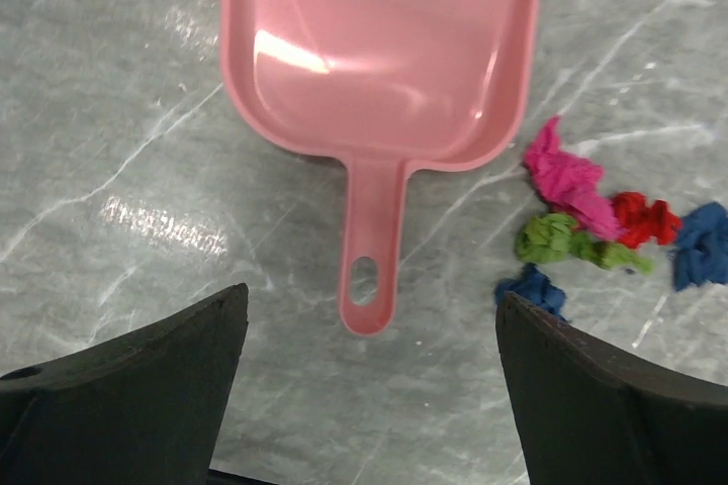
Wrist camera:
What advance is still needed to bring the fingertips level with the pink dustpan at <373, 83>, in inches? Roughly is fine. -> 5
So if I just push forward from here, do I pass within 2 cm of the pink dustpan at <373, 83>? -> Yep
